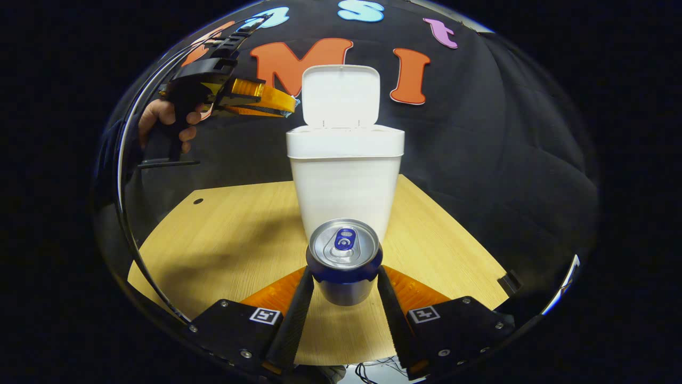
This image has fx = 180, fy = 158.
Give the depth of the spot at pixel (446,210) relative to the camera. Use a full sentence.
From where the picture was taken, the spot at pixel (446,210) is about 74.5 cm away.
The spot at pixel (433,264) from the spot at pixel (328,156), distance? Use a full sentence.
The spot at pixel (433,264) and the spot at pixel (328,156) sit about 30.3 cm from each other.
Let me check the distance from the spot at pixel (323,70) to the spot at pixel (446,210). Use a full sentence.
The real-world distance between the spot at pixel (323,70) and the spot at pixel (446,210) is approximately 83.5 cm.
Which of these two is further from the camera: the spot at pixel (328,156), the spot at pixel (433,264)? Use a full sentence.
From the camera's viewpoint, the farther of the spot at pixel (328,156) and the spot at pixel (433,264) is the spot at pixel (433,264).
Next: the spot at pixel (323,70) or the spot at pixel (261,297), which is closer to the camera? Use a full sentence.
Between the spot at pixel (261,297) and the spot at pixel (323,70), the nearer to the camera turns out to be the spot at pixel (261,297).
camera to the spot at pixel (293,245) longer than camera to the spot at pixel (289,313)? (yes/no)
yes
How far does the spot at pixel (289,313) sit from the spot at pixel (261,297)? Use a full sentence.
The spot at pixel (261,297) and the spot at pixel (289,313) are 2.8 cm apart.
